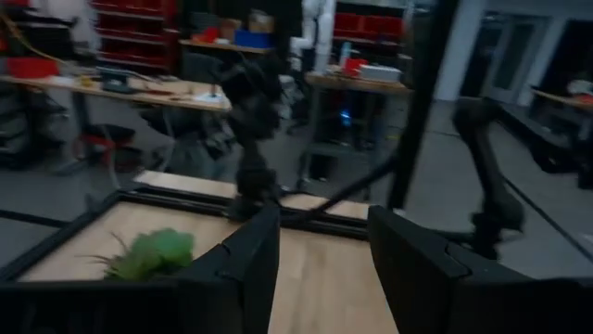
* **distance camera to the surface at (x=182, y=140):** 3.0 metres
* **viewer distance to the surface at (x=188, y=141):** 3.0 metres
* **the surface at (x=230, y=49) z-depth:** 5.4 metres
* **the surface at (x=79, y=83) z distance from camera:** 2.4 metres
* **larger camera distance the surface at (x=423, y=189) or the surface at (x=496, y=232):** the surface at (x=423, y=189)
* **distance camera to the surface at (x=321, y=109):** 2.9 metres
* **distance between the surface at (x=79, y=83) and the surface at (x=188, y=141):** 1.0 metres
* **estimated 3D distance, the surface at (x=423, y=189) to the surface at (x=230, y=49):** 4.2 metres
